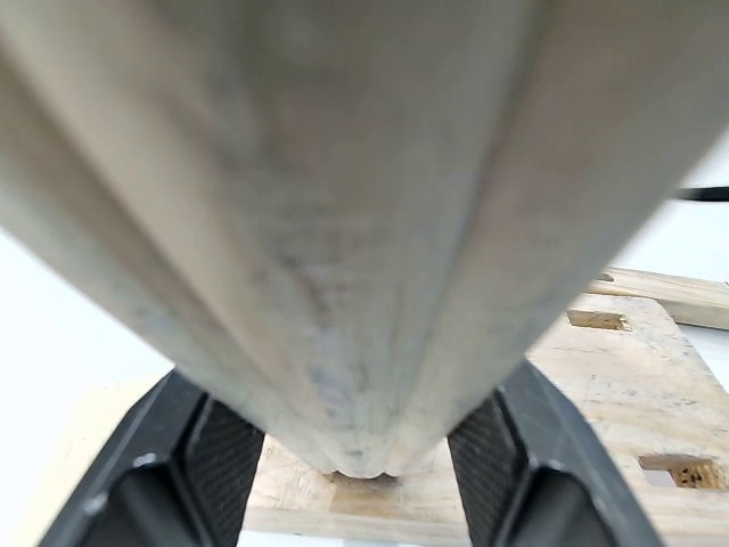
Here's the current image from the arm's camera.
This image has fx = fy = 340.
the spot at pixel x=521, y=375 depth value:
6.7 centimetres
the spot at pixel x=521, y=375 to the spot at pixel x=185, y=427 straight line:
6.2 centimetres
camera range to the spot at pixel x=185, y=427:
6.0 centimetres
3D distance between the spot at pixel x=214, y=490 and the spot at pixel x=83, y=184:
5.6 centimetres
